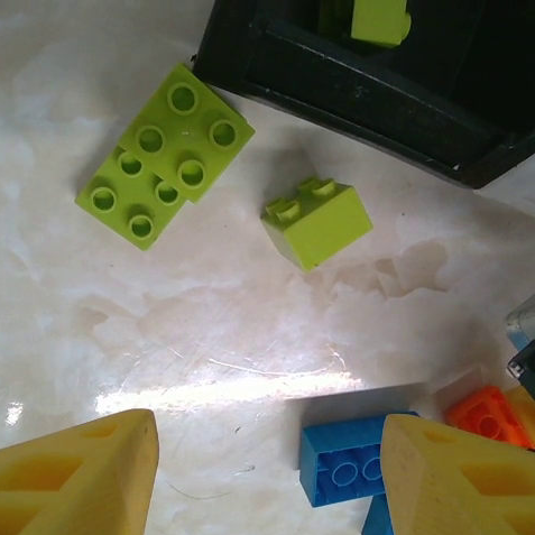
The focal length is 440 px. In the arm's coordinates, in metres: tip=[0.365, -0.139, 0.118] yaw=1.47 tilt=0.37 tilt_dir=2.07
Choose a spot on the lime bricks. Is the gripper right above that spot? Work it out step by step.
Lime bricks: pixel (165, 151)
Where the gripper would land: (196, 296)
Gap right in the image: about -0.013 m
Gap up in the image: about 0.059 m
Image right, in the arm's axes = (cos(yaw), sin(yaw)) = (cos(1.47), sin(1.47)) = (0.101, 0.995)
Image up, in the arm's axes = (-sin(yaw), cos(yaw)) = (-0.995, 0.101)
Move = gap right * image right + gap up * image up = -0.013 * (0.101, 0.995) + 0.059 * (-0.995, 0.101) = (-0.060, -0.007) m
Goal = tip + move = (0.365, -0.139) + (-0.060, -0.007) = (0.305, -0.146) m
Distance to move = sqrt((-0.060)^2 + (-0.007)^2) = 0.060 m
Lined up (within 0.02 m)? 0.060 >= 0.02, so no
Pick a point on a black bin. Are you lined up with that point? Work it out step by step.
Black bin: pixel (342, 101)
Where the gripper would land: (196, 296)
Gap right in the image: about 0.045 m
Gap up in the image: about 0.076 m
Image right, in the arm's axes = (cos(yaw), sin(yaw)) = (cos(1.47), sin(1.47)) = (0.101, 0.995)
Image up, in the arm's axes = (-sin(yaw), cos(yaw)) = (-0.995, 0.101)
Move = gap right * image right + gap up * image up = 0.045 * (0.101, 0.995) + 0.076 * (-0.995, 0.101) = (-0.071, 0.052) m
Goal = tip + move = (0.365, -0.139) + (-0.071, 0.052) = (0.294, -0.087) m
Distance to move = sqrt((-0.071)^2 + 0.052^2) = 0.088 m
Lined up (within 0.02 m)? 0.088 >= 0.02, so no
